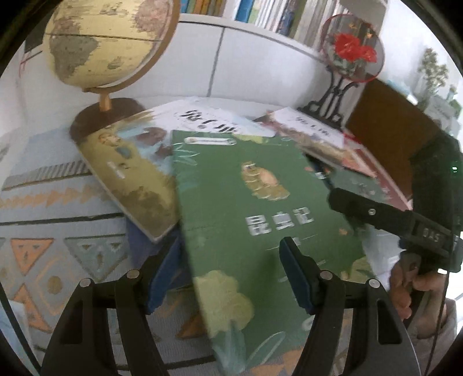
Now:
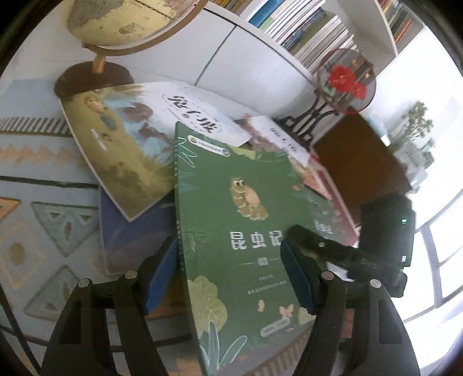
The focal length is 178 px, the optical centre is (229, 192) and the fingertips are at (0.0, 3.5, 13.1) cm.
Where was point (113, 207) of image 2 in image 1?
[137, 230]
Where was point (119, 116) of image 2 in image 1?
[133, 144]
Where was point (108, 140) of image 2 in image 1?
[126, 169]
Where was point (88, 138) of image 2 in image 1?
[106, 171]
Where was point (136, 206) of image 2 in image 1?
[160, 225]
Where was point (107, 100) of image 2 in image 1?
[120, 132]
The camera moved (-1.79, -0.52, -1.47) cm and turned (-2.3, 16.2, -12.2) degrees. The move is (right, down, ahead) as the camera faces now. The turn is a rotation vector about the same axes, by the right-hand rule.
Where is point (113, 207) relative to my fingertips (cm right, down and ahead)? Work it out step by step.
Same point in image 1: (137, 230)
Lens distortion: too large to triangulate
Estimated depth: about 11.4 cm
Right of the camera: about -8.9 cm
Down from the camera: about 1.1 cm
Offset = (right, down, depth) - fingertips = (-8.9, 1.1, 11.4) - (0.0, 3.5, 13.1) = (-8.9, -2.4, -1.7) cm
If I closed now, would that point be between the fingertips? no
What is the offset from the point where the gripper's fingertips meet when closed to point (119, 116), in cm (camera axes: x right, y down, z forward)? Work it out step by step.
Same point in image 1: (133, 144)
Lens distortion: too large to triangulate
Estimated depth: about 14.7 cm
Right of the camera: about -11.5 cm
Down from the camera: about -7.9 cm
Offset = (right, down, depth) - fingertips = (-11.5, -7.9, 14.7) - (0.0, 3.5, 13.1) = (-11.5, -11.4, 1.6) cm
If I closed now, would that point be between the fingertips? no
